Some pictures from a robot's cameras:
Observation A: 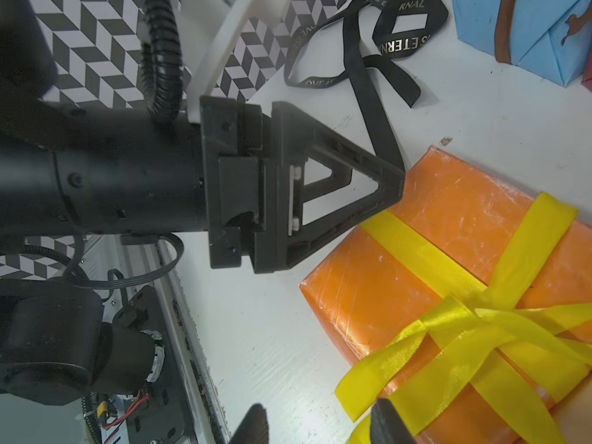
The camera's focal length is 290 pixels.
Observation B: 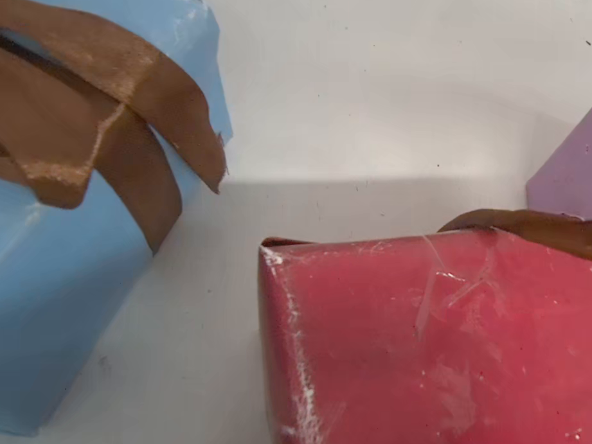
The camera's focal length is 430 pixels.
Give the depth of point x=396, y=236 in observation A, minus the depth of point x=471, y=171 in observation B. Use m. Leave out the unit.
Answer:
-0.087
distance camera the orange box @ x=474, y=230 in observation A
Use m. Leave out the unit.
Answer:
0.163
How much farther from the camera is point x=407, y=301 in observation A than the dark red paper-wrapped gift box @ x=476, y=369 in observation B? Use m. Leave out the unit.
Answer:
0.039
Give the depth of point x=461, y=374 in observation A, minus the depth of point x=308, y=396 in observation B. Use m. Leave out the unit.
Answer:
0.021
